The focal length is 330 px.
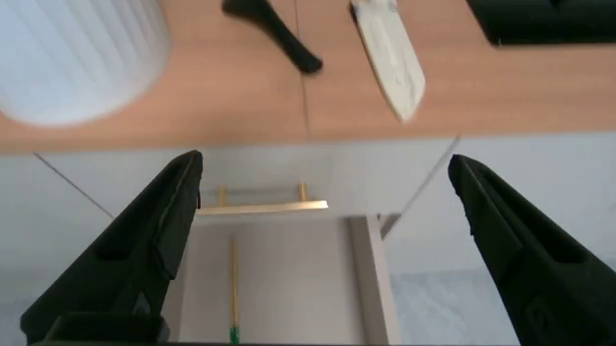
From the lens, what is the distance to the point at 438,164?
42.1cm

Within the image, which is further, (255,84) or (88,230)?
(88,230)

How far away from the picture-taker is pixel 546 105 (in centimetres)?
34.5

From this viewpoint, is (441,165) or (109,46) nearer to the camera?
(109,46)

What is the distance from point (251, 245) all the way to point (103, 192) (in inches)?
13.53

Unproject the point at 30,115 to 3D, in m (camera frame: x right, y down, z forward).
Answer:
(-0.234, -0.048, 0.271)

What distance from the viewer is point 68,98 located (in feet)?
0.838

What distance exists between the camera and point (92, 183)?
0.350 m

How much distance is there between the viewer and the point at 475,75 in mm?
355

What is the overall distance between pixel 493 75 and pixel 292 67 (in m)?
0.219

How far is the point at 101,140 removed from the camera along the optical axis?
283 millimetres

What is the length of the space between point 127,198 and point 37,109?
151 mm

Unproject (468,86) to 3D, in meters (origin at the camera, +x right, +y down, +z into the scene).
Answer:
(0.168, -0.091, 0.345)

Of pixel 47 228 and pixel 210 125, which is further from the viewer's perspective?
pixel 47 228

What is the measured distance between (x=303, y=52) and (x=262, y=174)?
0.145m

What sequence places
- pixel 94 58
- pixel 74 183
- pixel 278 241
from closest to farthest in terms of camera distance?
pixel 94 58 → pixel 74 183 → pixel 278 241

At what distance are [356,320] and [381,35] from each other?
49.1 centimetres

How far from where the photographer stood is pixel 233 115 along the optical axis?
301 millimetres

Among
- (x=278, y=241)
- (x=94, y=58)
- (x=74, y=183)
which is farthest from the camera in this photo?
(x=278, y=241)

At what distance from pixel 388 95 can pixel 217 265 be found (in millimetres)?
483

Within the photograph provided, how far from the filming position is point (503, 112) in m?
0.336

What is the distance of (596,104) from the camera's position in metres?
0.353

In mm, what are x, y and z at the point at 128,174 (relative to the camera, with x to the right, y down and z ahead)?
(-191, 1, 347)
